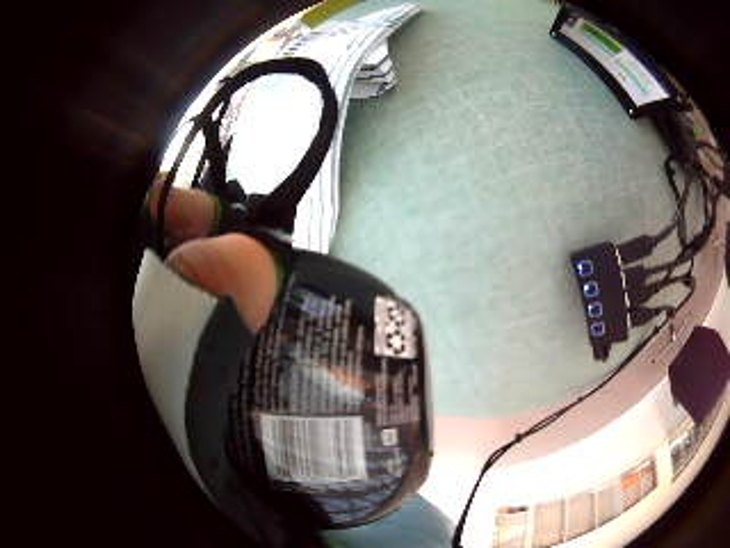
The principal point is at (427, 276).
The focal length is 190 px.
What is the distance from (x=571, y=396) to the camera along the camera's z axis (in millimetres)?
189

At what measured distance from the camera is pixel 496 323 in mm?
177

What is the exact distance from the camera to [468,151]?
0.426 ft

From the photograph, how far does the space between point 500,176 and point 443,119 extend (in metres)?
0.071

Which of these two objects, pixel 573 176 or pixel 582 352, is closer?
pixel 573 176

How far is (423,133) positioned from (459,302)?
16.1 centimetres

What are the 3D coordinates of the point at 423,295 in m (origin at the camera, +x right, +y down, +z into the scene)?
(-0.005, 0.019, 0.186)

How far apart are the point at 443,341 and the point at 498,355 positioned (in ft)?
0.214

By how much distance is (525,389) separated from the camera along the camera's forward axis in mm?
201

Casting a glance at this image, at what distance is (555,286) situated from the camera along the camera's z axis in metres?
0.149

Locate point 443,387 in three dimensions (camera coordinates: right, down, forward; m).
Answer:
(0.022, 0.154, 0.230)

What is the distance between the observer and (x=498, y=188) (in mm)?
135

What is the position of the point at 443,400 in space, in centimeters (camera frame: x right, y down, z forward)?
(2.4, 19.1, 24.5)

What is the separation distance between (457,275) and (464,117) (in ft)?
0.470

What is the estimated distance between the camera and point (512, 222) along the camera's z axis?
0.465 ft

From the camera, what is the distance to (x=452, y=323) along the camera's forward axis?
0.190m

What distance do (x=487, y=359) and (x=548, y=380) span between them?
0.327 feet

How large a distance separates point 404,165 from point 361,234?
7.9cm

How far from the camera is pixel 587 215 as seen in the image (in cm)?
11.8
